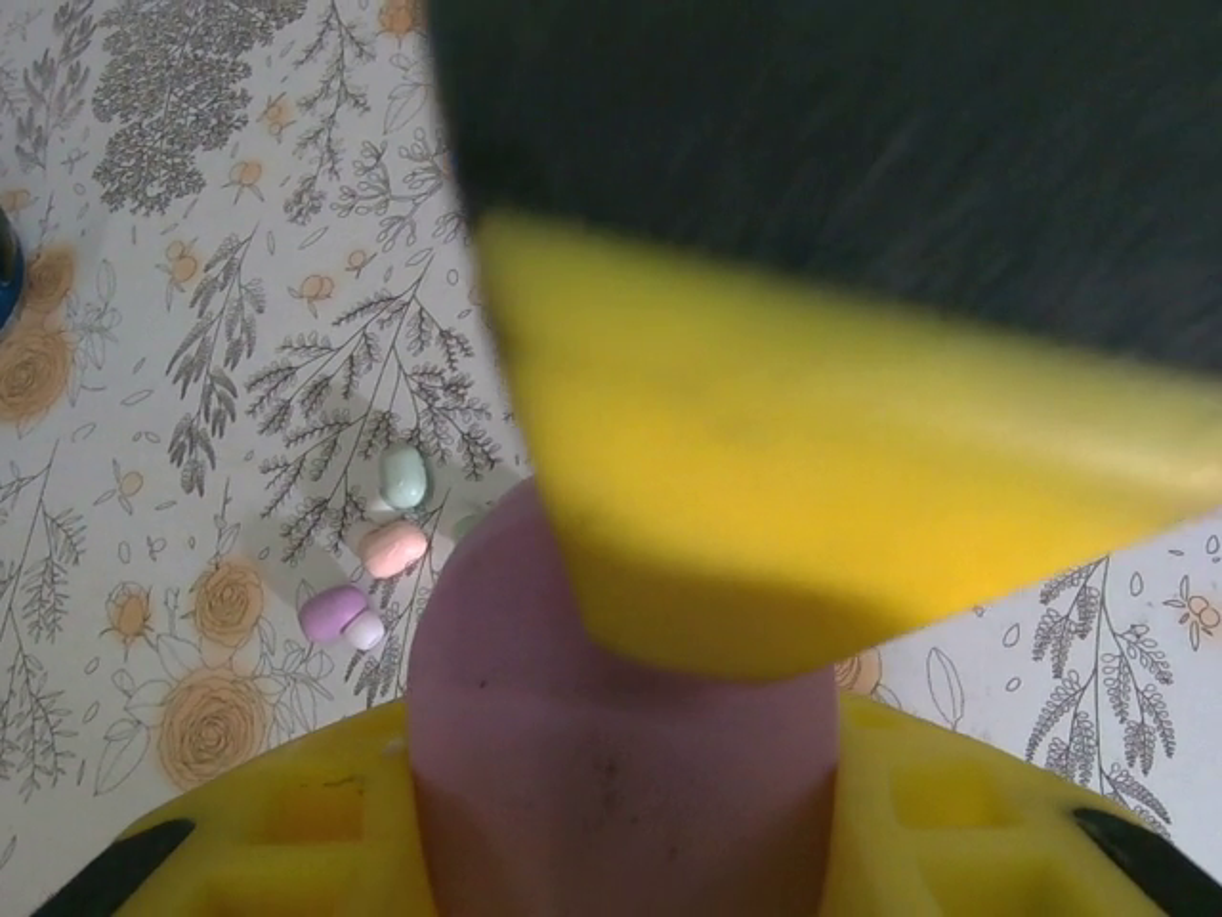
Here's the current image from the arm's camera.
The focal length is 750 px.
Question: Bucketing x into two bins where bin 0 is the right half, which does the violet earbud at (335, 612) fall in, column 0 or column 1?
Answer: column 1

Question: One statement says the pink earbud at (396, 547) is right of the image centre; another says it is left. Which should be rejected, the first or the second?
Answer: the first

